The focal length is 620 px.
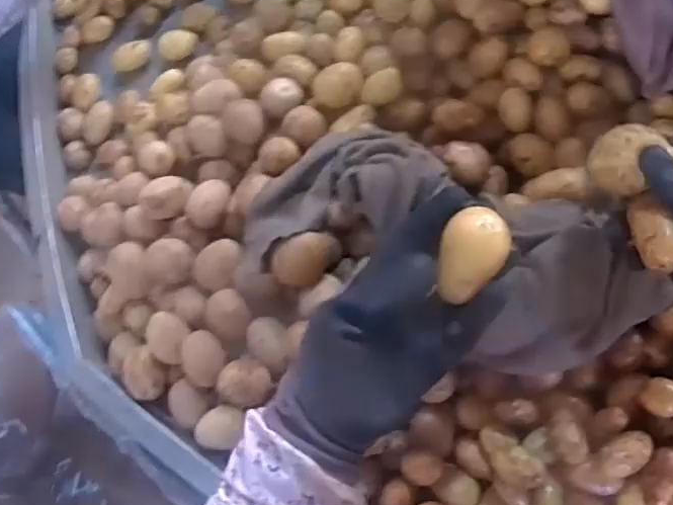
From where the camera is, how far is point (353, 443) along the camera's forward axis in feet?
1.101

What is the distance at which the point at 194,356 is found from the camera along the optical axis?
1.779ft

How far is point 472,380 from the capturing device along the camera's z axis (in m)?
0.521

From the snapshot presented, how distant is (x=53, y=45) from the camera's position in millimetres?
792

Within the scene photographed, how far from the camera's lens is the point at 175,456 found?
531mm

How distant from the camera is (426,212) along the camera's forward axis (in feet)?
1.181

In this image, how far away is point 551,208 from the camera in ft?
1.638
